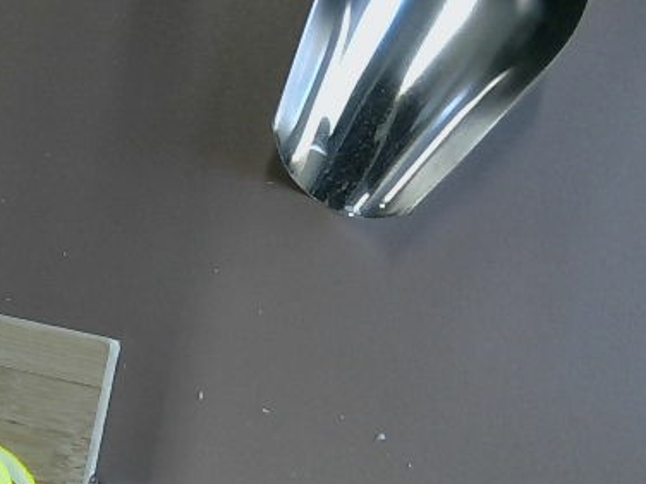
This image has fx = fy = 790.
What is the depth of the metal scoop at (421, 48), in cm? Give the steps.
True size ≈ 9.0 cm
Edge pixels: (311, 10), (528, 86)
Size in pixels = sqrt((528 - 311)^2 + (86 - 10)^2) = 230 px
Depth = focal length * true size / size in pixels = 790 * 9.0 / 230 = 30.9 cm
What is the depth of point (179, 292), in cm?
34.8
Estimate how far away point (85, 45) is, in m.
0.347
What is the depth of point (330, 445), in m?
0.347
